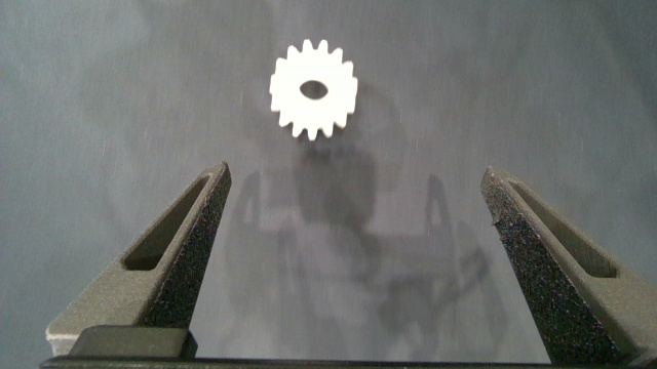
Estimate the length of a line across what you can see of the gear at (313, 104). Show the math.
Actual size ≈ 4.4 cm
Edges: (313, 48), (313, 139)
Size in the image = 139 - 48 = 91 px
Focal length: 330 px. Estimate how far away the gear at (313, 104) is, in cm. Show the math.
Depth = focal length · actual size / size in the image = 330 · 4.4 / 91 = 16.0 cm
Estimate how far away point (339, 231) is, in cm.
19.2
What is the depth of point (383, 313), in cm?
19.7
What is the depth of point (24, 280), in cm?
18.3
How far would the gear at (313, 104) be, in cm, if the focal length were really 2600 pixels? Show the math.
Depth = focal length · actual size / size in the image = 2600 · 4.4 / 91 = 125.7 cm
